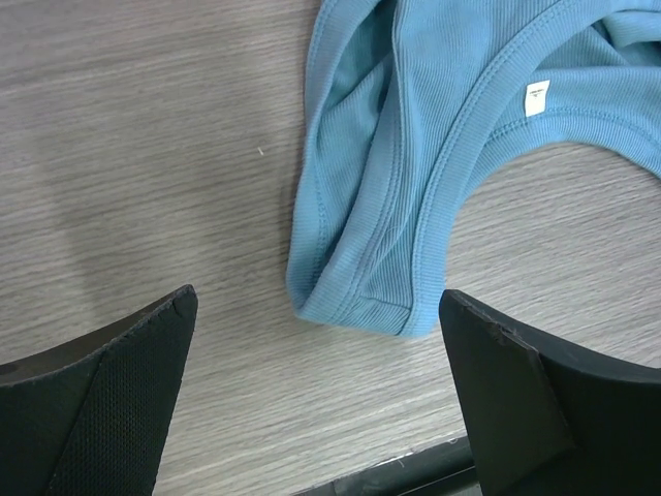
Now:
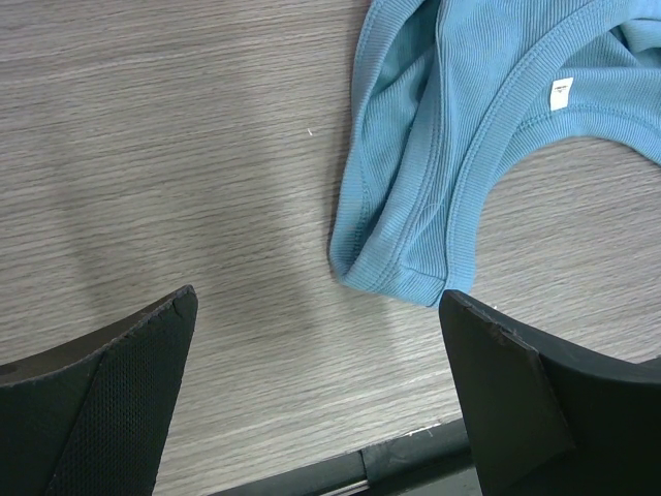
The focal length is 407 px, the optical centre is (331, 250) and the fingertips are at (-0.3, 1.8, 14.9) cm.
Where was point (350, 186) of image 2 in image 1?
[305, 210]
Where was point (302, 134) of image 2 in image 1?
[252, 154]
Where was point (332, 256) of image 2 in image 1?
[288, 286]
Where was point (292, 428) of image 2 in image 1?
[255, 464]
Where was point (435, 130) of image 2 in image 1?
[396, 146]
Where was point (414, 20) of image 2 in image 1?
[374, 20]
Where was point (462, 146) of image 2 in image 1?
[428, 160]
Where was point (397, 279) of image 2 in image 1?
[357, 311]
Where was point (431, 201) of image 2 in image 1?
[394, 223]
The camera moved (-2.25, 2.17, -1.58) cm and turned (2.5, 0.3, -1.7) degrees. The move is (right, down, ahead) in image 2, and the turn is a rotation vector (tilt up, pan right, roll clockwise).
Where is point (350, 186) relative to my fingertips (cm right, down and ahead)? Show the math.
Same point in image 1: (305, 210)
Lens distortion: small
Without the rotation = (305, 210) rotated by (-2.5, -0.3, 1.7) degrees = (304, 227)
Parallax in x = 304 - 350 = -46 px
Pixels from centre = 304 - 331 = -27 px
Depth = (focal length * move right - pixels from centre * move ahead) / parallax = (407 * (-2.25) - (-27) * (-1.58)) / (-46) = (-915.75 - 42.66) / (-46) = -958.41 / (-46) = 20.8 cm
Right of the camera = (x - centre x) * depth / focal length = (350 - 331) * 20.8 / 407 = 1.0 cm
Down from the camera = (y - centre y) * depth / focal length = (186 - 250) * 20.8 / 407 = -3.3 cm
Offset = (right, down, depth) - fingertips = (1.0, -3.3, 20.8) - (-0.3, 1.8, 14.9) = (1.3, -5.1, 5.9) cm
Is that point where the fingertips would close? no
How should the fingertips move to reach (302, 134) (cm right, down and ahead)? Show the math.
Same point in image 1: (252, 154)
Lens distortion: small
Without the rotation = (252, 154) rotated by (-2.5, -0.3, 1.7) degrees = (253, 170)
Parallax in x = 253 - 302 = -49 px
Pixels from centre = 253 - 331 = -78 px
Depth = (focal length * move right - pixels from centre * move ahead) / parallax = (407 * (-2.25) - (-78) * (-1.58)) / (-49) = (-915.75 - 123.24) / (-49) = -1038.99 / (-49) = 21.2 cm
Right of the camera = (x - centre x) * depth / focal length = (302 - 331) * 21.2 / 407 = -1.5 cm
Down from the camera = (y - centre y) * depth / focal length = (134 - 250) * 21.2 / 407 = -6.0 cm
Offset = (right, down, depth) - fingertips = (-1.5, -6.0, 21.2) - (-0.3, 1.8, 14.9) = (-1.2, -7.8, 6.3) cm
Is that point where the fingertips would close? no
